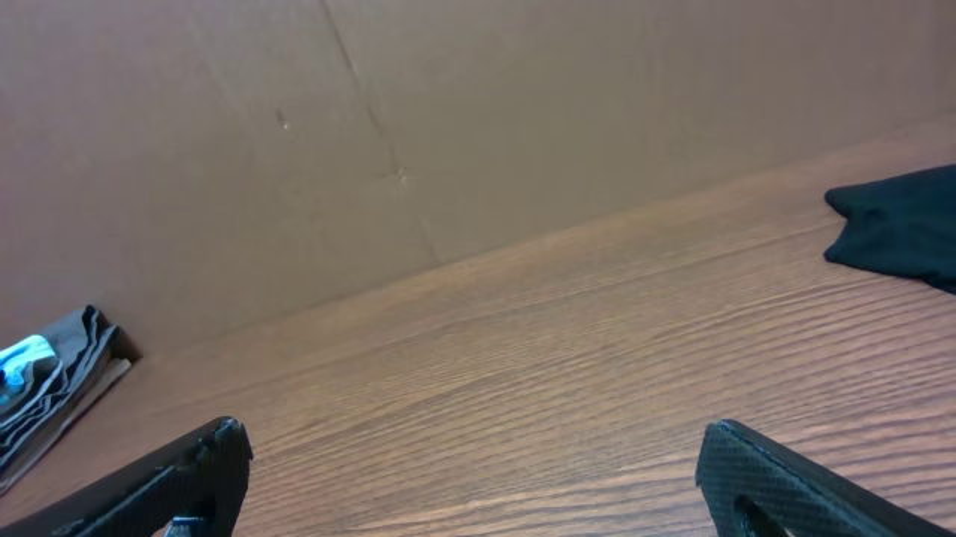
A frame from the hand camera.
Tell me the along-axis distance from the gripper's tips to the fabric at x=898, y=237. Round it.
approximately 29 cm
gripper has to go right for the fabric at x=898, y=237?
yes
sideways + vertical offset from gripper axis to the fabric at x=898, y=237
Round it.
right by 33 cm / down by 7 cm
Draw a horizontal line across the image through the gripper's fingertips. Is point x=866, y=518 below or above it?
below
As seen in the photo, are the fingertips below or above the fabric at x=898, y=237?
below
